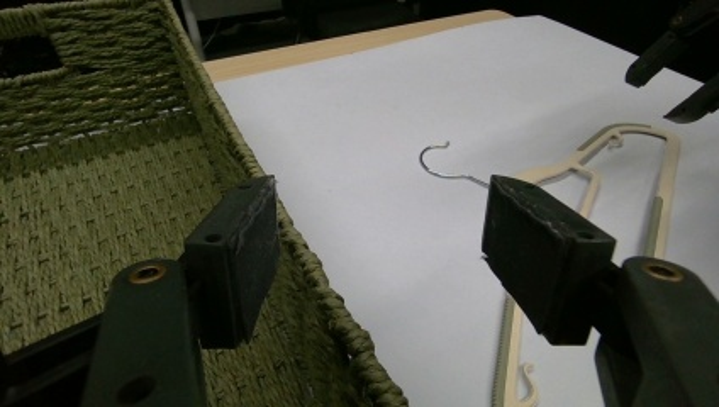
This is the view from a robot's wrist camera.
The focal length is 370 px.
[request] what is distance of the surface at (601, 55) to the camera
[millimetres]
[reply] I'd say 563 millimetres.
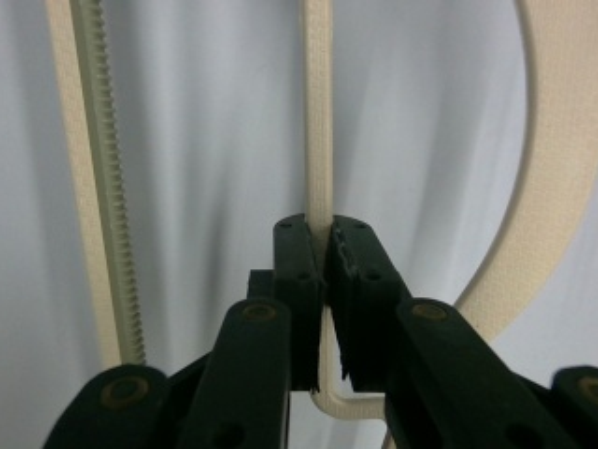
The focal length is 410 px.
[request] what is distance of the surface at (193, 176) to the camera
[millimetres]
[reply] I'd say 132 millimetres.
